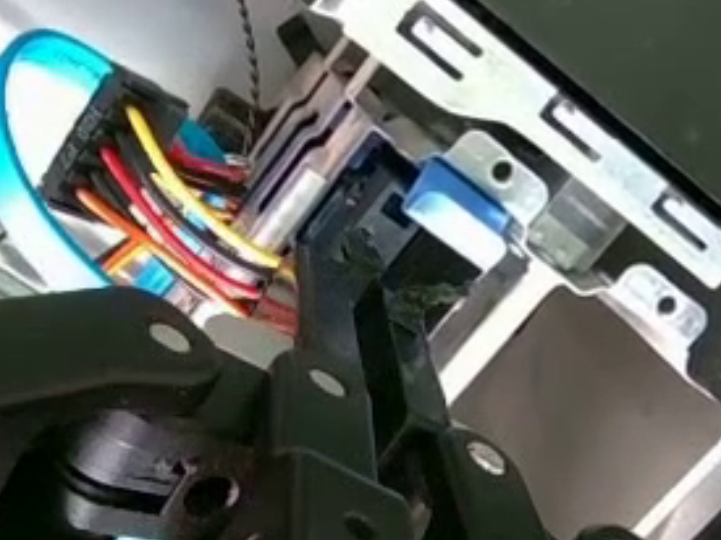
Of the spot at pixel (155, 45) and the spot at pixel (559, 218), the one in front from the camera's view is the spot at pixel (559, 218).
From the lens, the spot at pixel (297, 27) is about 30.5 centimeters away.
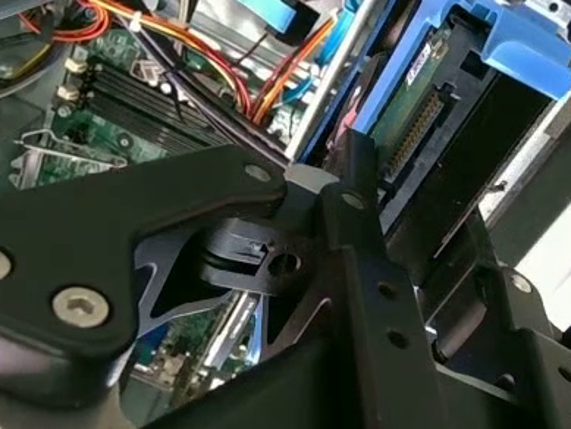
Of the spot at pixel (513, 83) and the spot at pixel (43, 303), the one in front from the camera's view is the spot at pixel (43, 303).
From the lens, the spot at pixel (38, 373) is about 6.7 centimeters away.
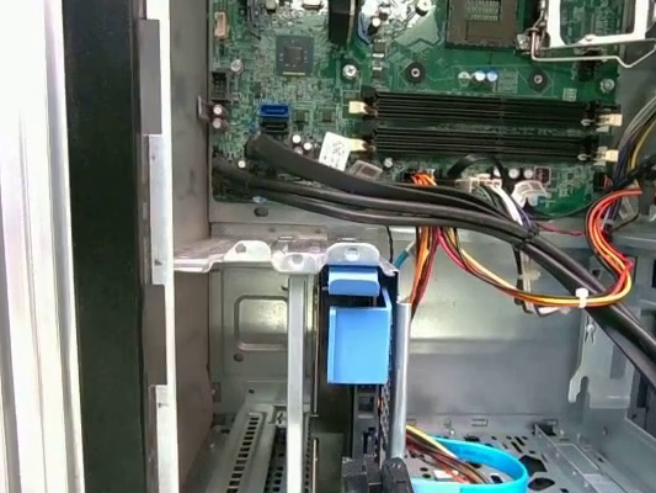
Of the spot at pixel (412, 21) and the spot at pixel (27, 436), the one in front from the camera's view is the spot at pixel (27, 436).
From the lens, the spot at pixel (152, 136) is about 14.6 centimeters away.
